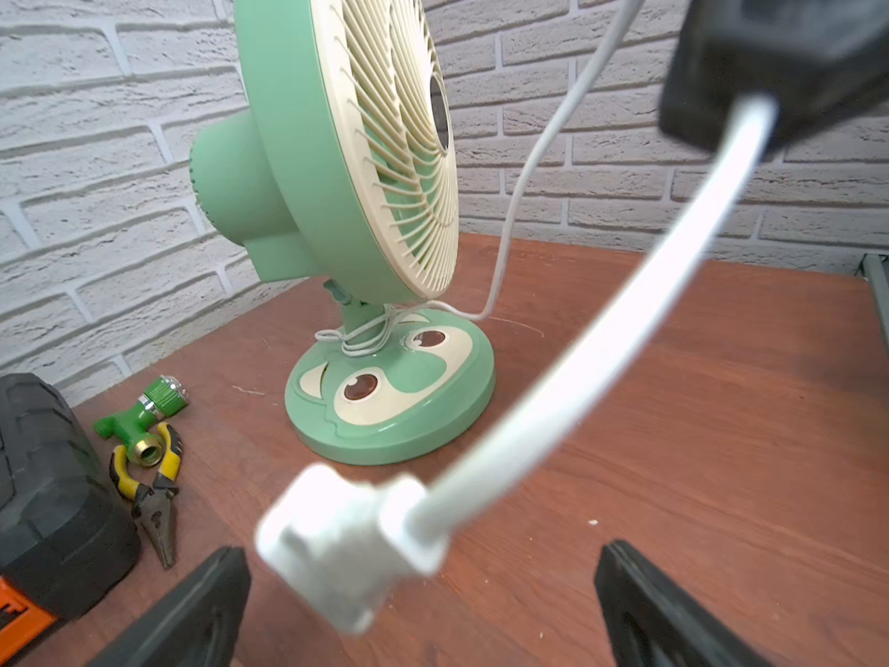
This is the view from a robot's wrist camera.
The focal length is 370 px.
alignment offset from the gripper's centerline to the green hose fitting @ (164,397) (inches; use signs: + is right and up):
-11, -5
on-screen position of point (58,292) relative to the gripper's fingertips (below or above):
above
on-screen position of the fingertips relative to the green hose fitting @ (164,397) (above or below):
below
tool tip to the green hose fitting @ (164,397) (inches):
16
